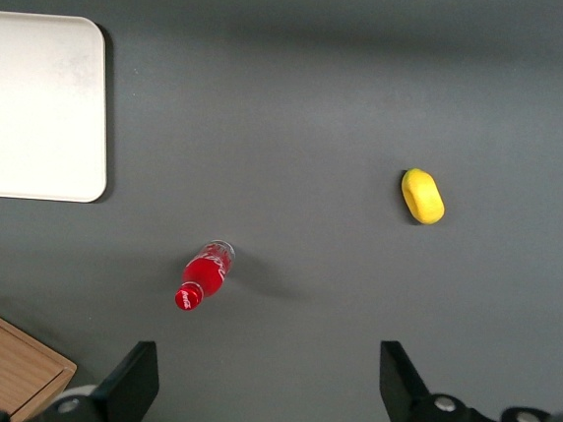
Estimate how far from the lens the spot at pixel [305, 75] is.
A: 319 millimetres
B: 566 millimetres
B
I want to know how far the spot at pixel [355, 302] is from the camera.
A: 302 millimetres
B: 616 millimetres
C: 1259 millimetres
B
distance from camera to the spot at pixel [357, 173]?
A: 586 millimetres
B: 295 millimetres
A
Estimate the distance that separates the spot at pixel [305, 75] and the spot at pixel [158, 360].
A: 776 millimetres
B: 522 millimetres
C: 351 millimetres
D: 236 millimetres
B
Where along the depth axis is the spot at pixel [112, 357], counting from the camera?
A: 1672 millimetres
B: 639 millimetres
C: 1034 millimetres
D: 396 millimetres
B
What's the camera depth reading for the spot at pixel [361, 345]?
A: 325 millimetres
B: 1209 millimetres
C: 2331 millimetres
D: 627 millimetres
D
